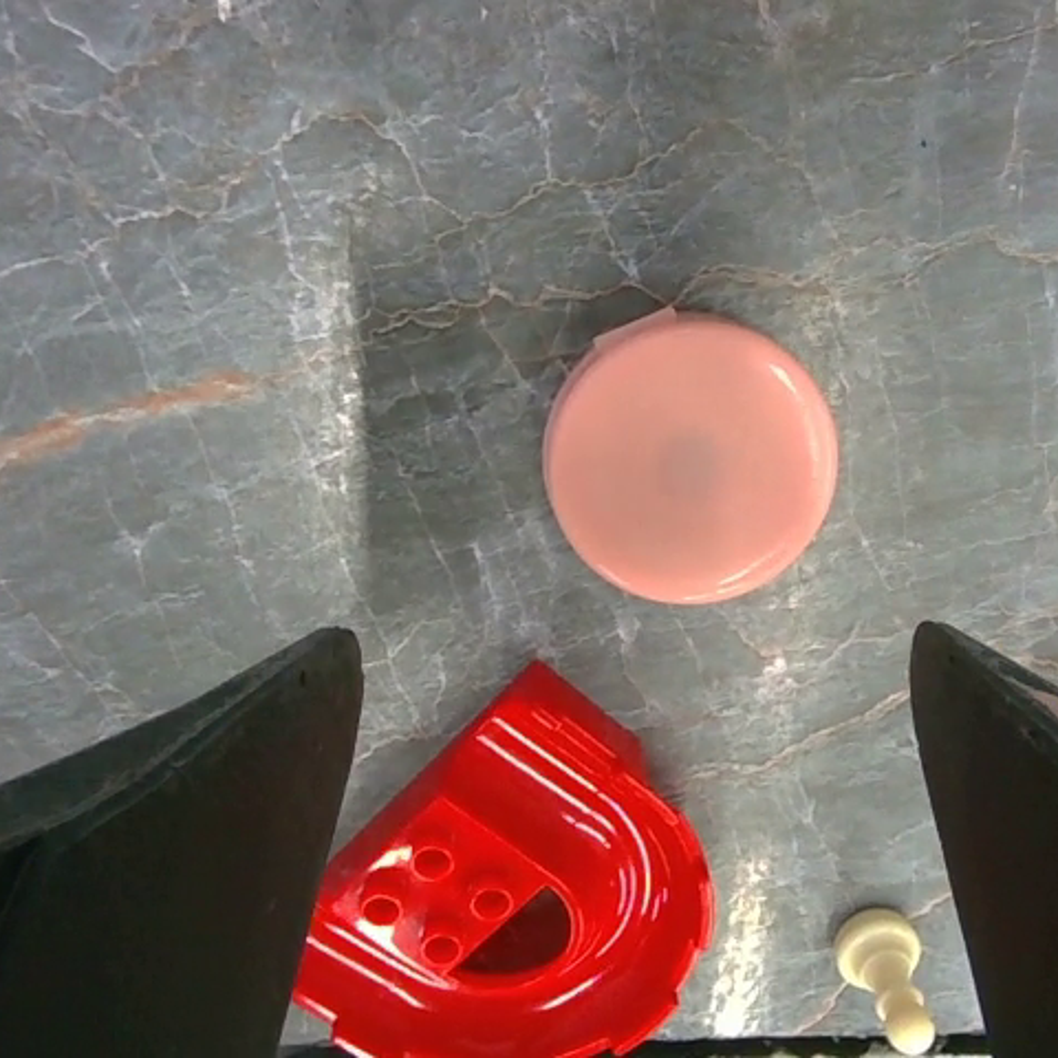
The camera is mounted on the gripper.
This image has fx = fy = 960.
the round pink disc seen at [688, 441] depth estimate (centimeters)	17.3
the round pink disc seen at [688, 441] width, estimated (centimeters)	5.5
